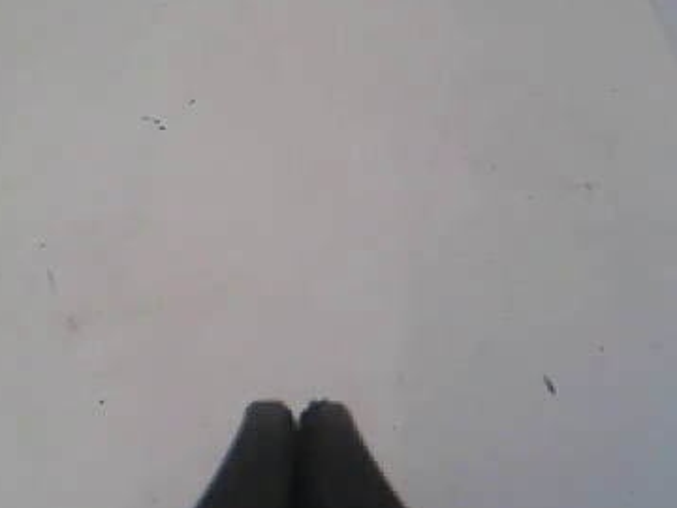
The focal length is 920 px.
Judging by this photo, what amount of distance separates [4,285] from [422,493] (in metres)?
0.128

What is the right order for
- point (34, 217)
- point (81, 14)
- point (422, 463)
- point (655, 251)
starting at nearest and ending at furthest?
1. point (422, 463)
2. point (34, 217)
3. point (655, 251)
4. point (81, 14)

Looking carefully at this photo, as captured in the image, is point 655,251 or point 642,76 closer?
point 655,251

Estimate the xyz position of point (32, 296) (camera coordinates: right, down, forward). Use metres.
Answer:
(-0.086, 0.012, 0.258)

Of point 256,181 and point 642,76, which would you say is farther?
point 642,76

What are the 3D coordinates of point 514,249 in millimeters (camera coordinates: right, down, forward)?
(54, -2, 287)

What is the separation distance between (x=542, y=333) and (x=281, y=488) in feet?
0.621

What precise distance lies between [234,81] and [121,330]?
0.339 ft

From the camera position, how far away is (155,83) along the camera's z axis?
12.23 inches

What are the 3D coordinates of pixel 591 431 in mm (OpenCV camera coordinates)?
(67, 47, 256)

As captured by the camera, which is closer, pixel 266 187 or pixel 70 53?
pixel 266 187

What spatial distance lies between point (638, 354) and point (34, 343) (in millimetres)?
169

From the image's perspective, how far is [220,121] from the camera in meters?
0.304

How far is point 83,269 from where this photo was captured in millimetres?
265

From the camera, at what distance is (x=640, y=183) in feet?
1.016

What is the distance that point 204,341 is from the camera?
0.256 meters

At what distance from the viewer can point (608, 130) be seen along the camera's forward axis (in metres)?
0.323

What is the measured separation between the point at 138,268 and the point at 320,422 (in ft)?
0.547

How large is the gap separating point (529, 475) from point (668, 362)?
0.057m

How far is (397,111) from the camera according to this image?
316 millimetres

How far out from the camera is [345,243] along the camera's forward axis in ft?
0.921

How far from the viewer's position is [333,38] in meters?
0.335

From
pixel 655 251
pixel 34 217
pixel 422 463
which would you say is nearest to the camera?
pixel 422 463
